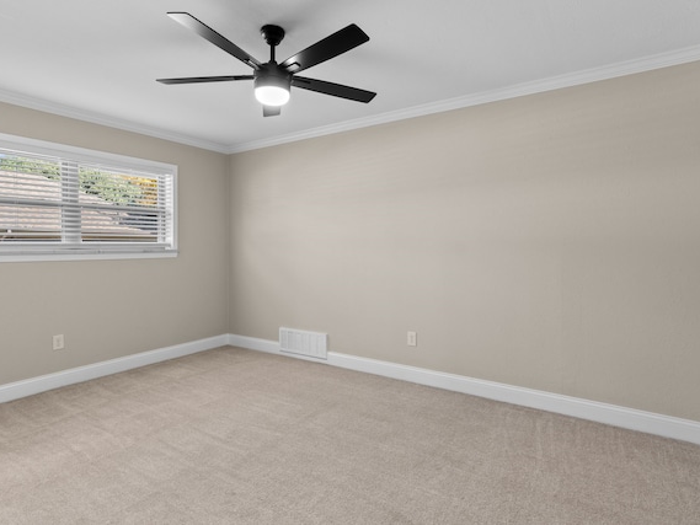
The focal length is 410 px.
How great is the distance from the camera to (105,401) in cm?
326

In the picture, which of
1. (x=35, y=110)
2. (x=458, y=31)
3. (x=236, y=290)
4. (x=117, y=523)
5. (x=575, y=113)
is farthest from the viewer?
(x=236, y=290)

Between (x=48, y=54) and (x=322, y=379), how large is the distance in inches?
124

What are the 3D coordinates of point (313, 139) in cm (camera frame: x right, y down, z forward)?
(-39, -130, 430)

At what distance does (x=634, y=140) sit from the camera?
8.79 feet

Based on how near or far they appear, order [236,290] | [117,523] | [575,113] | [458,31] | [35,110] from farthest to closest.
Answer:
1. [236,290]
2. [35,110]
3. [575,113]
4. [458,31]
5. [117,523]

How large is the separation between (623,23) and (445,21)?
98 centimetres

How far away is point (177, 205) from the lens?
14.8ft

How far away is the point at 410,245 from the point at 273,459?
82.5 inches

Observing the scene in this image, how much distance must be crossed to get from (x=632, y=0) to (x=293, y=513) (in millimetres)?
2991

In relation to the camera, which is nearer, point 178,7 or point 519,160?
point 178,7

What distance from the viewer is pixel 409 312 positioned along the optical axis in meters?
3.71

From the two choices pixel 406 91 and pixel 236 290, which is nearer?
pixel 406 91

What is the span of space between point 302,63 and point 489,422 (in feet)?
8.44

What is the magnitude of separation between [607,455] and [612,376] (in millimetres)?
612

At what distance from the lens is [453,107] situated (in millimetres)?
3394

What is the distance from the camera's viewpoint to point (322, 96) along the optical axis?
10.8 feet

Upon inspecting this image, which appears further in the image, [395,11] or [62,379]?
[62,379]

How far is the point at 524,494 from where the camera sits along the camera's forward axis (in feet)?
6.58

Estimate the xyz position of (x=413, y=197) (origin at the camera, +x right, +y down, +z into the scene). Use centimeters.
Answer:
(58, -58, 365)

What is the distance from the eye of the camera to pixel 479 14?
7.00ft

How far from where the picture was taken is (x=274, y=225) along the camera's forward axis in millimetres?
4644

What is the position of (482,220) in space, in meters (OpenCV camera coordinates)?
(1.08, -0.34, 3.29)
